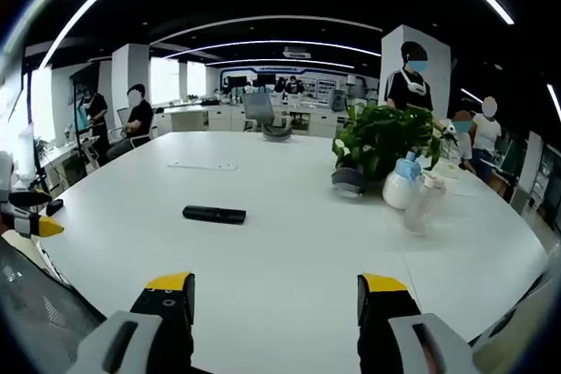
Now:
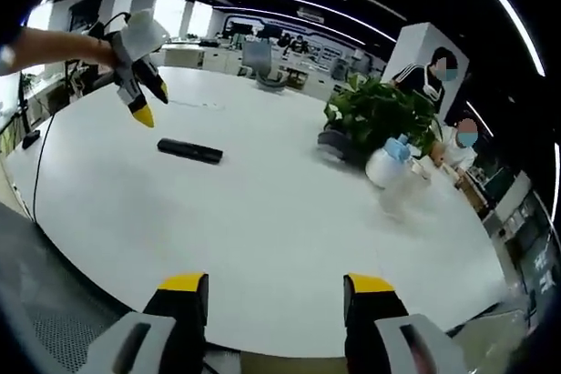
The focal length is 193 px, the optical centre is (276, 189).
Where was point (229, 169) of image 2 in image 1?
[254, 227]
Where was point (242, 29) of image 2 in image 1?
[238, 82]
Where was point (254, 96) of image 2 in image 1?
[264, 149]
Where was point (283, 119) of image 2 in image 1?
[296, 167]
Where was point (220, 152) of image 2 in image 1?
[243, 212]
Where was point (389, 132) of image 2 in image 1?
[396, 153]
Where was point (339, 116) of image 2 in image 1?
[347, 152]
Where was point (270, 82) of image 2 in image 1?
[276, 131]
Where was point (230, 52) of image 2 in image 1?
[232, 107]
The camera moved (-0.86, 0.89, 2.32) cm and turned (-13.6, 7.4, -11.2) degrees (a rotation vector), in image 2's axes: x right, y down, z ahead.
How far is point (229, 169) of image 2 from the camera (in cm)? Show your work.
Match in image 1: (254, 227)
Lens distortion: small
Corrected for the turn = (254, 227) rotated by (13.6, -7.4, 11.2) degrees = (226, 174)
Parallax in y = 174 - 169 = 5 px, too small to triangulate
Estimated depth ≈ 37.7 cm
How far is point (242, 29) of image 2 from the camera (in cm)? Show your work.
Match in image 1: (238, 82)
Lens distortion: too large to triangulate
Estimated depth ≈ 376.9 cm
